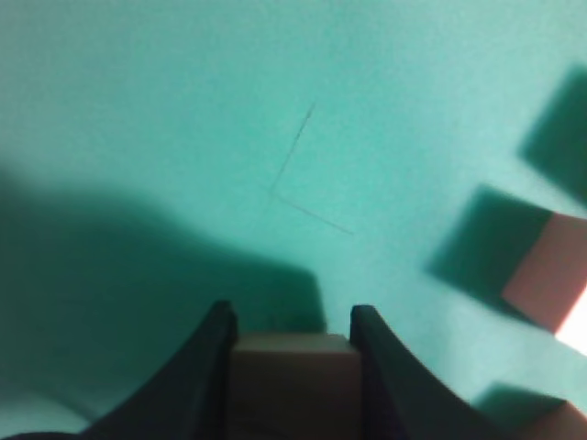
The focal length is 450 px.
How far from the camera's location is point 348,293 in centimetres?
13.7

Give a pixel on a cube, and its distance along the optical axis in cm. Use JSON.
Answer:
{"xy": [291, 378], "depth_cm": 9.7}

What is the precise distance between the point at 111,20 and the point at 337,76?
2.66 inches

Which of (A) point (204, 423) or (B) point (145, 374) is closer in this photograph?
(A) point (204, 423)

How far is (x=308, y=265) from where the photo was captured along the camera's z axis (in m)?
0.136

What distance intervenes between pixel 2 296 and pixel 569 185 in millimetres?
171

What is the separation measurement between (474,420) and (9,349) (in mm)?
134

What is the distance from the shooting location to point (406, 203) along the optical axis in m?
0.134

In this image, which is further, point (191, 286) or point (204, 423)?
point (191, 286)

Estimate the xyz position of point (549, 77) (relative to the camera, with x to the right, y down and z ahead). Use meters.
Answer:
(0.073, -0.036, 0.130)

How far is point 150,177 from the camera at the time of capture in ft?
0.439

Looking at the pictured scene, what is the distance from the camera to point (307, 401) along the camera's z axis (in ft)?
0.316

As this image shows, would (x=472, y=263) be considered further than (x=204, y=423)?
Yes

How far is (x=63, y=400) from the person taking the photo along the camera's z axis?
0.140 m

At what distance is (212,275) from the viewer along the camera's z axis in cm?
13.6

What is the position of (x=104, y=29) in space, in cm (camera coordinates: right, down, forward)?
(-5.5, -5.0, 13.1)

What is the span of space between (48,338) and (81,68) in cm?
8.2

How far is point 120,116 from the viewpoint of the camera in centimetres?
13.3
